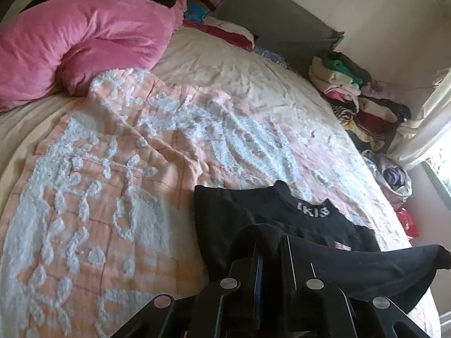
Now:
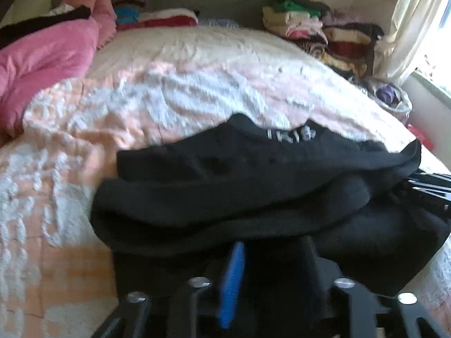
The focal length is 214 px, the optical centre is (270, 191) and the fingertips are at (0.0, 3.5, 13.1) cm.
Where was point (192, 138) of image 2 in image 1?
[247, 192]
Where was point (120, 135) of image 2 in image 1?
[193, 164]
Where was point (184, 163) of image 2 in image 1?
[245, 216]
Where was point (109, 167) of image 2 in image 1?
[184, 193]
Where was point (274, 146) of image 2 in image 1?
[300, 216]
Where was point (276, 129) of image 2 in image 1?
[303, 203]
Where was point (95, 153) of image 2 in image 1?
[170, 171]
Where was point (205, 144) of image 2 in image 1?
[257, 202]
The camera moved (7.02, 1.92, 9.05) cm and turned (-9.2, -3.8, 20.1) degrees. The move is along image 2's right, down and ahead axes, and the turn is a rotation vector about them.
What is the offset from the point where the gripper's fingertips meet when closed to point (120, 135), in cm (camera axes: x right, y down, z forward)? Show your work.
In image 1: (193, 164)
Lens distortion: too large to triangulate
Depth ≈ 19.5 cm
Right of the camera ≈ -17.3 cm
Down from the camera ≈ -6.5 cm
From the fingertips = (right, down, depth) − fingertips = (-17.3, -6.5, 19.5) − (0.0, 3.5, 13.1) = (-17.3, -10.0, 6.4) cm
Would the fingertips close on that exact spot? no
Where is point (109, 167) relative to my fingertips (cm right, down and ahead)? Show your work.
In image 1: (184, 193)
Lens distortion: too large to triangulate
Depth ≈ 17.2 cm
Right of the camera ≈ -16.5 cm
Down from the camera ≈ -2.5 cm
From the fingertips = (right, down, depth) − fingertips = (-16.5, -2.5, 17.2) − (0.0, 3.5, 13.1) = (-16.5, -6.0, 4.1) cm
Would the fingertips close on that exact spot? no
